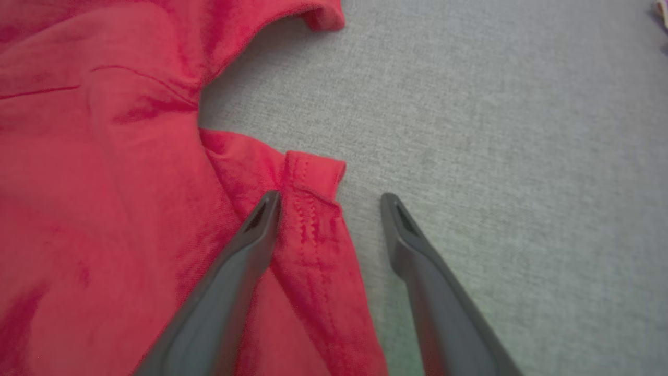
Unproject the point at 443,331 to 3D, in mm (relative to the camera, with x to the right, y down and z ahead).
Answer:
(26, 30, 60)

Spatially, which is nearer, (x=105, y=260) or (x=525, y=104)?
(x=105, y=260)

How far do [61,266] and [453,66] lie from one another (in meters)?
0.199

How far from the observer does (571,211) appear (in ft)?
0.335

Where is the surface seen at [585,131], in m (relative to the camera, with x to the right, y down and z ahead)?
(0.121, -0.036, 0.118)

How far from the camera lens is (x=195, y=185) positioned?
9.9 centimetres

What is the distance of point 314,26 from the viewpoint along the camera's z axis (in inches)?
5.52

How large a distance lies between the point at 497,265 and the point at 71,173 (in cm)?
17.8

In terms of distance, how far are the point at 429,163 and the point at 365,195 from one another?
1.27 inches

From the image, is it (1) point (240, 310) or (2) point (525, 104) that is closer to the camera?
(1) point (240, 310)

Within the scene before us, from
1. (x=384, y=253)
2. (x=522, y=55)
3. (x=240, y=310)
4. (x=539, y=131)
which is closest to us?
(x=240, y=310)

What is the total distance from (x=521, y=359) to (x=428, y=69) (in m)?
0.132

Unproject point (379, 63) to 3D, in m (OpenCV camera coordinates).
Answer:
(0.024, -0.074, 0.132)

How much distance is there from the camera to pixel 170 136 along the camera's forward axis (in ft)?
0.340

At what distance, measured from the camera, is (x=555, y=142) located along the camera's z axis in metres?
0.115

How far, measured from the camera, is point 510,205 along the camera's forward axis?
4.06 inches

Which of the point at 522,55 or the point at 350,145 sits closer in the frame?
the point at 350,145

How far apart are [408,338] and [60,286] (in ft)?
0.431

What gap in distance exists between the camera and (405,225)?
0.090 metres

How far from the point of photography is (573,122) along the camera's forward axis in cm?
12.0

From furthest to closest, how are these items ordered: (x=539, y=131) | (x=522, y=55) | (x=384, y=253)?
(x=522, y=55) > (x=539, y=131) > (x=384, y=253)

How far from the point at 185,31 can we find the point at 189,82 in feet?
0.099

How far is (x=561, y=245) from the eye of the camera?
97 mm
